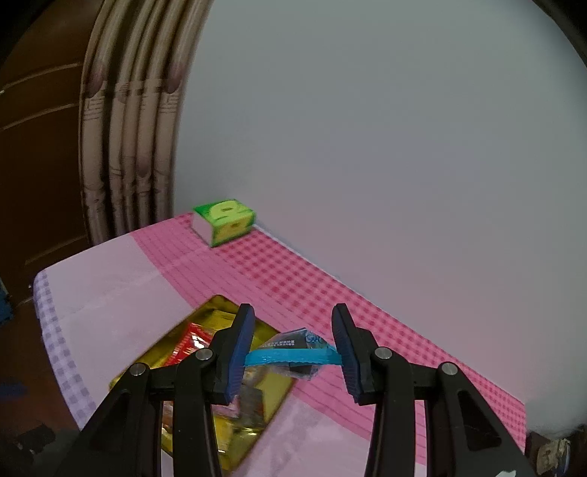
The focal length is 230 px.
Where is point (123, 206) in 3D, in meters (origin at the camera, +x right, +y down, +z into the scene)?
(-0.698, -0.141, 0.758)

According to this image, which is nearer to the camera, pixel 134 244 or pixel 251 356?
pixel 251 356

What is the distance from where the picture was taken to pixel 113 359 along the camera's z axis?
0.748 ft

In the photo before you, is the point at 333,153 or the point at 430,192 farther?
the point at 333,153

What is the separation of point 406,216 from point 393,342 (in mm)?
267

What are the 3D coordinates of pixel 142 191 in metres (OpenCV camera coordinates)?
(-0.621, -0.203, 0.795)

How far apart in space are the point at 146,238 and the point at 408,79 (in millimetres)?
658

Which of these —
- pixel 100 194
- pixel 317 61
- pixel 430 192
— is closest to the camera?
pixel 430 192

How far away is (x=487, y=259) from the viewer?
33.6 centimetres

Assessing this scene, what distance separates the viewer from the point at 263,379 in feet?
0.97

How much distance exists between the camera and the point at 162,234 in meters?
0.50

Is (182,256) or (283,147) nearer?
(182,256)

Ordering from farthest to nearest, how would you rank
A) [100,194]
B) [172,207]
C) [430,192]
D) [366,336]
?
[172,207]
[100,194]
[430,192]
[366,336]

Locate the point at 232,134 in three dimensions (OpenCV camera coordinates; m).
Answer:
(-0.177, -0.305, 0.611)

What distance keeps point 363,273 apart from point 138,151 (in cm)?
88.7

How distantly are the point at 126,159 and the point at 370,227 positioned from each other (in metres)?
0.86

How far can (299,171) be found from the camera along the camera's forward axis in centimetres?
52.6

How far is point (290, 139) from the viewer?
513mm

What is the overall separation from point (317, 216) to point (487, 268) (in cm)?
40.0

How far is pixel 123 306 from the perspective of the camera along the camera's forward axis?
0.31 metres

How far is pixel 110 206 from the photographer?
713mm

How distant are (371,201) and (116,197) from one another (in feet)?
2.92

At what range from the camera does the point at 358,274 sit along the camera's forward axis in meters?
0.52
